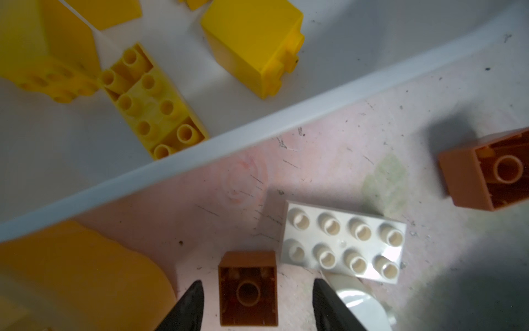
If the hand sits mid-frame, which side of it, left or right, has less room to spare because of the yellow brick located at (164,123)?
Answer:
Left
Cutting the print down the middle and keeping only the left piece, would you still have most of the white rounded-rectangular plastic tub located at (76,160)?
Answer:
Yes
